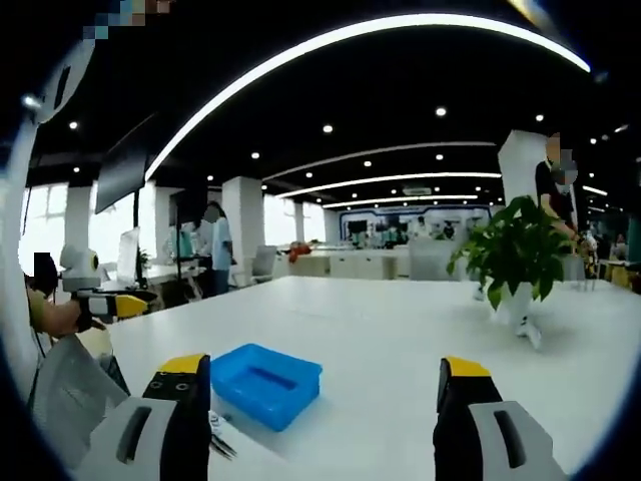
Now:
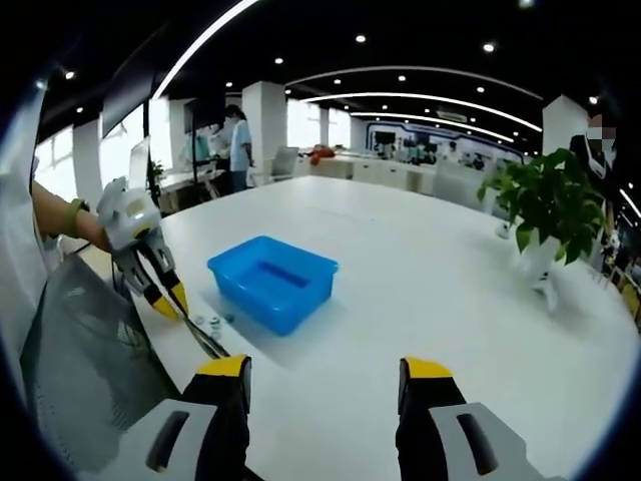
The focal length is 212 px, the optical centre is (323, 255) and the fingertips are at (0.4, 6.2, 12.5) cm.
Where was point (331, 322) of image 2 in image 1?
[321, 417]
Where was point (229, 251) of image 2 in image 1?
[221, 357]
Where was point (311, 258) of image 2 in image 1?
[298, 362]
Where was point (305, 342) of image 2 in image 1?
[300, 435]
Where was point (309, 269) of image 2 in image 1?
[297, 372]
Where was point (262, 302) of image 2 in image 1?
[257, 403]
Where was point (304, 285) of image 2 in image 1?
[294, 387]
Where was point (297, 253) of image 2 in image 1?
[284, 358]
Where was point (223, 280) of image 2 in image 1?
[219, 383]
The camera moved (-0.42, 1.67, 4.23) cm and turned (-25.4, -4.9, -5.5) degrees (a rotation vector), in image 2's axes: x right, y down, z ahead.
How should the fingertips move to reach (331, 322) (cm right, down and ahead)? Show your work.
In image 1: (321, 417)
Lens distortion: too large to triangulate
Depth ≈ 26.6 cm
Right of the camera ≈ 1.0 cm
Down from the camera ≈ 8.6 cm
Offset = (right, down, depth) − fingertips = (1.0, 8.6, 26.6) − (0.4, 6.2, 12.5) = (0.6, 2.4, 14.1) cm
Between the fingers? no
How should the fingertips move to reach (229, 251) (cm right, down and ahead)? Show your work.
In image 1: (221, 357)
Lens distortion: too large to triangulate
Depth ≈ 31.9 cm
Right of the camera ≈ -15.1 cm
Down from the camera ≈ -0.8 cm
Offset = (right, down, depth) − fingertips = (-15.1, -0.8, 31.9) − (0.4, 6.2, 12.5) = (-15.5, -7.0, 19.4) cm
Between the fingers? no
